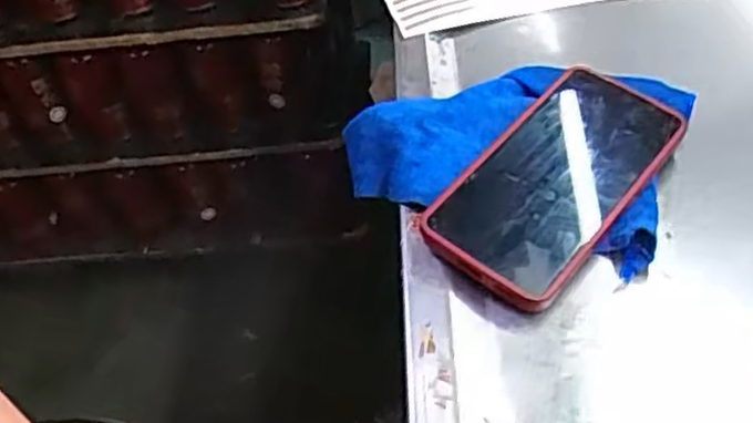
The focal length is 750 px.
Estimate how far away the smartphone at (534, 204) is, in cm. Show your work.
Edge pixels: (629, 86), (470, 277)
Real span across the line of sight ≈ 14.0 cm
Span in the image = sqrt((629 - 470)^2 + (277 - 86)^2) = 249 px
Distance = focal length * real span / span in the image = 750 * 14.0 / 249 = 42.2 cm
